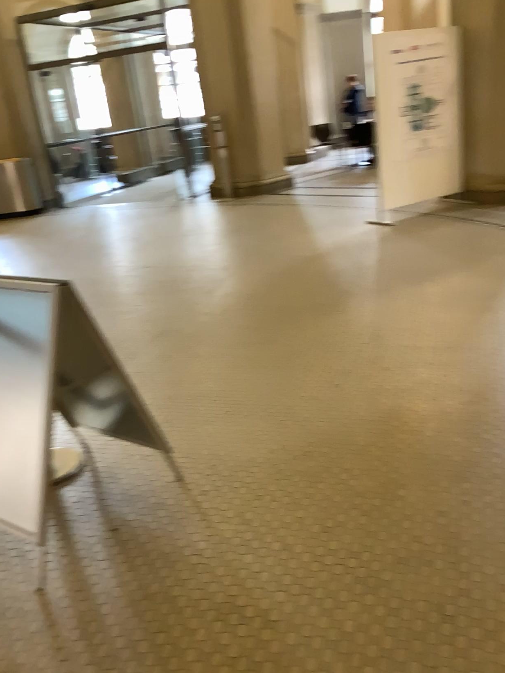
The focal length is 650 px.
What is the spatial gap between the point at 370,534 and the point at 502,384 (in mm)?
1397

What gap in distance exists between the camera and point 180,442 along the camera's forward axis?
3.10m

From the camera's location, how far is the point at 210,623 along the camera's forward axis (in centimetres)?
199

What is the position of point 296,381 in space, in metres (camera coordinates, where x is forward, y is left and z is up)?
(3.61, -0.25, -0.25)

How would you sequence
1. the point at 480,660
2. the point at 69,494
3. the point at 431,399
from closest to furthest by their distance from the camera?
1. the point at 480,660
2. the point at 69,494
3. the point at 431,399

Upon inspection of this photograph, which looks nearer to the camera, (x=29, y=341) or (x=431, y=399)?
(x=29, y=341)

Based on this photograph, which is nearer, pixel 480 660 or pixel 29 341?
pixel 480 660

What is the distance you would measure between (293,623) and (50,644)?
2.48ft

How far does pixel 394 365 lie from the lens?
3.65 metres

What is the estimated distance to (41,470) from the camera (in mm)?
2233

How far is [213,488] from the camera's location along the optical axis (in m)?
2.70

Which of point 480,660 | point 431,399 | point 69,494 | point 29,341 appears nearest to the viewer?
point 480,660

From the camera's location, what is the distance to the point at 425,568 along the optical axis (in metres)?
2.10

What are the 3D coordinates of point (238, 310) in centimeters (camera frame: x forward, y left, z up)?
(490, 11, 20)

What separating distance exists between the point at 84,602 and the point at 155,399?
1558 millimetres

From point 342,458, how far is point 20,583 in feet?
4.49

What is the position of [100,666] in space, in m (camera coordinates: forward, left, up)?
(1.88, 0.45, -0.97)

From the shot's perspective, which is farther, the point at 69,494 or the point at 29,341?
the point at 69,494

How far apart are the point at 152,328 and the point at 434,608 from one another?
3152mm

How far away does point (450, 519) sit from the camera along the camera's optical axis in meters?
2.33

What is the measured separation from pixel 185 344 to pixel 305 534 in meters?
2.20

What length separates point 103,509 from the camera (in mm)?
2629

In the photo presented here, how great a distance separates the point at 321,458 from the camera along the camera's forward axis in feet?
9.29
